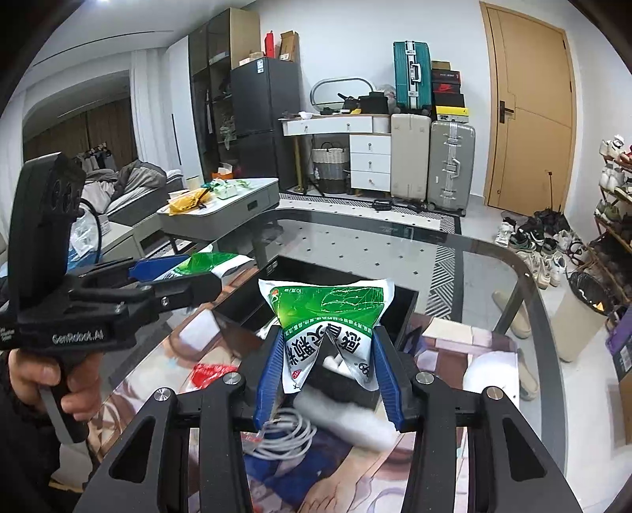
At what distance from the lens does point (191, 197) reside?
1.048 m

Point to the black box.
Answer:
(407, 312)

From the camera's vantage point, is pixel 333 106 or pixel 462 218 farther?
pixel 333 106

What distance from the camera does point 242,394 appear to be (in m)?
0.073

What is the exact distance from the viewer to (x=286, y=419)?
18.3 cm

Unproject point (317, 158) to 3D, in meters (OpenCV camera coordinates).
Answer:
(-0.095, -1.067, 2.075)

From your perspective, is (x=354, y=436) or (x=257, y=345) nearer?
(x=354, y=436)

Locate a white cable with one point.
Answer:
(280, 434)

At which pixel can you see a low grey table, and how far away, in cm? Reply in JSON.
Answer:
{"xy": [221, 209], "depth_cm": 103.5}

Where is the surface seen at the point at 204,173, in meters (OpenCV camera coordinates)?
(-1.629, -1.321, 2.695)

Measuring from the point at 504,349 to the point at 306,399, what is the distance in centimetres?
25.2

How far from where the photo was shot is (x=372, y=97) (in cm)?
153.4

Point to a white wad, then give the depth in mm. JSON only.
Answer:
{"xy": [344, 410], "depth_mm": 174}

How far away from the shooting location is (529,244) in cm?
118.0

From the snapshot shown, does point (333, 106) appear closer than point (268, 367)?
No

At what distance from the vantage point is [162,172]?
55.00 inches

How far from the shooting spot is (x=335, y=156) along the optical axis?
6.407 ft

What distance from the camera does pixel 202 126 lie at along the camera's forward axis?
2301mm

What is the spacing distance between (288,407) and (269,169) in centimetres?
240.4

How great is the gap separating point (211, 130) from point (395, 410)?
3184 millimetres

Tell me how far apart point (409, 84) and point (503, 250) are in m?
1.612
